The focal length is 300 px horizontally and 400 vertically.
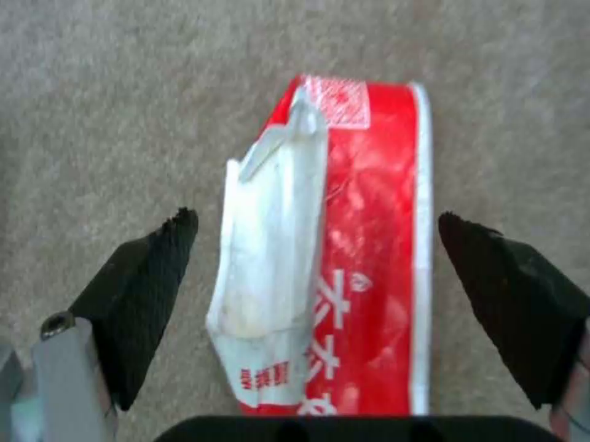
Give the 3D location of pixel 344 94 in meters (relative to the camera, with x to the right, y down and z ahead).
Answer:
(0.022, -0.045, 0.138)

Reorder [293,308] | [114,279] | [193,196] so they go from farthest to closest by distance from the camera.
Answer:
[193,196], [293,308], [114,279]

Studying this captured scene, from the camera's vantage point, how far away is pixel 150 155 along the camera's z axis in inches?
6.53

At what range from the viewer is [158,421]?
0.14 metres

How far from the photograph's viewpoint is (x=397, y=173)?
0.435 feet

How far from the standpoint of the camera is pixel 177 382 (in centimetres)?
14.4

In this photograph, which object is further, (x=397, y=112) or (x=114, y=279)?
(x=397, y=112)

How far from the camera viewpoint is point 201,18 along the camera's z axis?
180 mm

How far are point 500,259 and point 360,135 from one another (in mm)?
68

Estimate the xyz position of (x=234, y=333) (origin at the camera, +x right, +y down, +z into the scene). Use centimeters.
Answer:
(-2.7, 3.7, 13.1)

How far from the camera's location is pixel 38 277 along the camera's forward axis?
15.8 cm

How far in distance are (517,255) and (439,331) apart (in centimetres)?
6.2

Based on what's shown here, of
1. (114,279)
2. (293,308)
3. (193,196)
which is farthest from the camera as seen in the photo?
(193,196)

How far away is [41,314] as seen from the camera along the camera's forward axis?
15.4 centimetres

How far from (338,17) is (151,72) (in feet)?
0.37

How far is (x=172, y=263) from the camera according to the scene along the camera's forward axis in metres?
0.10

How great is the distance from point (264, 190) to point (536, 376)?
0.11 meters

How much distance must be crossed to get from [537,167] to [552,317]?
0.10 m

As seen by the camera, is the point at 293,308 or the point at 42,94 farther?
the point at 42,94

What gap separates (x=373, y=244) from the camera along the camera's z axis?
5.06 inches

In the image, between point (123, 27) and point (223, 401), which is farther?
point (123, 27)

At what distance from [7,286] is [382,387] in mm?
195

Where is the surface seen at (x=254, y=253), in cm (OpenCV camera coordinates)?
(-1.9, 1.1, 13.7)
